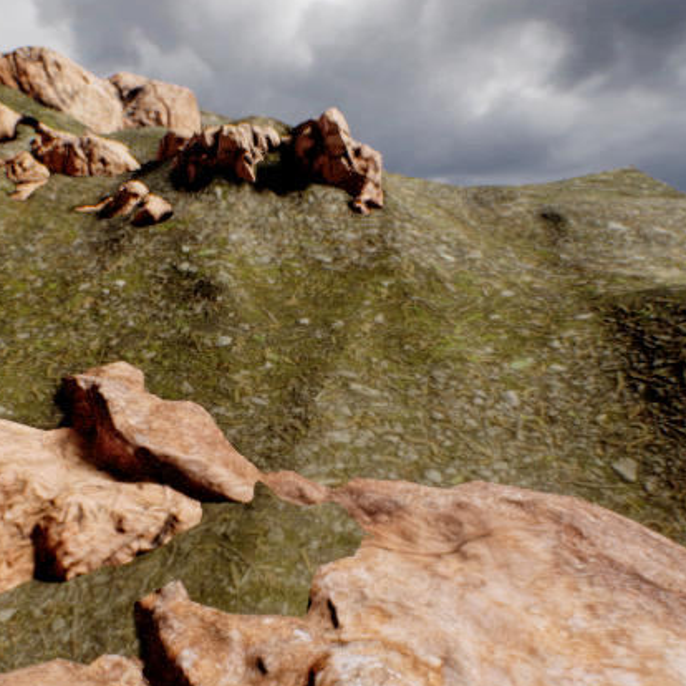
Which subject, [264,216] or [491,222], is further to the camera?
[491,222]

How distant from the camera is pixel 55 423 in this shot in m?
32.9

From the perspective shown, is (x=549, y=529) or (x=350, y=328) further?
(x=350, y=328)

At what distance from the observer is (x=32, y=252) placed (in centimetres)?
5287

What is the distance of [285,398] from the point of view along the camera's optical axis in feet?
111

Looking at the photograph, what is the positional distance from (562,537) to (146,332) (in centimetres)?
3237

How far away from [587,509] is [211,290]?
3205 centimetres

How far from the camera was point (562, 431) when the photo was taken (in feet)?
104

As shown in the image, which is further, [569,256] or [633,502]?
[569,256]

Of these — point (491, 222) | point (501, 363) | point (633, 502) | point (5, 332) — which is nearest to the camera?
point (633, 502)

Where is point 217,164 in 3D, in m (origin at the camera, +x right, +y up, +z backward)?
(-13.92, 19.14, -60.17)

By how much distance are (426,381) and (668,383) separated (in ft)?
44.9

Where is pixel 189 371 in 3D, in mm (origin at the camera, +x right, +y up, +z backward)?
(-10879, -2099, -36655)

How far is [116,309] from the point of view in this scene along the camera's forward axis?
145 feet

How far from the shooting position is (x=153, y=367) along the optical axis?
37532mm

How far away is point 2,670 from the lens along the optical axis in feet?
62.3

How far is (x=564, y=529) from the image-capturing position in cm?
2398

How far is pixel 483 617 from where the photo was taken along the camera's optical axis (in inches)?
768

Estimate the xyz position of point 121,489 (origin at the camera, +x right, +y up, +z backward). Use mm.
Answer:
(-11694, -7716, -26276)

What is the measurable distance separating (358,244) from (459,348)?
18.5 meters

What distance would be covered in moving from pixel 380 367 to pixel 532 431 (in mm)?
10441

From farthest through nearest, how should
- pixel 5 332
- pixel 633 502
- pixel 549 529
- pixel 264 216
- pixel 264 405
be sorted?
pixel 264 216
pixel 5 332
pixel 264 405
pixel 633 502
pixel 549 529

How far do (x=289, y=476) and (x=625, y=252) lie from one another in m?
47.6
